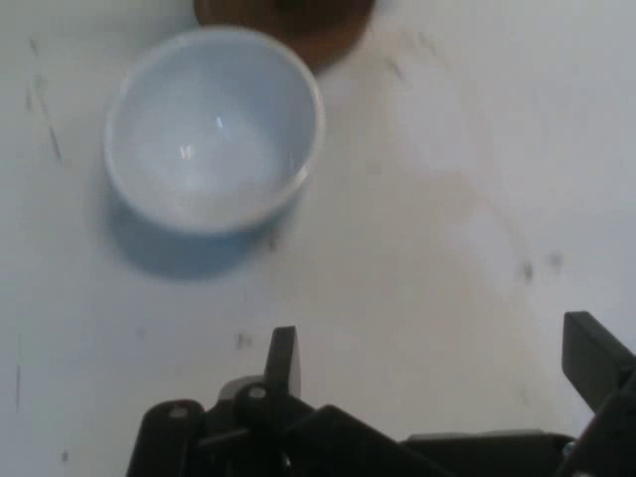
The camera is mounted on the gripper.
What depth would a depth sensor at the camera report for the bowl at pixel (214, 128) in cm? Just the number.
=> 45.4
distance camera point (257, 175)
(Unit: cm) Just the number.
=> 45.1
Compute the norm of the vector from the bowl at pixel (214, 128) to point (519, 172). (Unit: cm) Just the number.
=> 22.7
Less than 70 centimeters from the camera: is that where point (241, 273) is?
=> Yes
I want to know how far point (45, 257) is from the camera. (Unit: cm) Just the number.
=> 44.5
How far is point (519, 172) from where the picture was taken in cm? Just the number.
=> 43.4
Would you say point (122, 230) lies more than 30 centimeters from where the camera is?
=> Yes
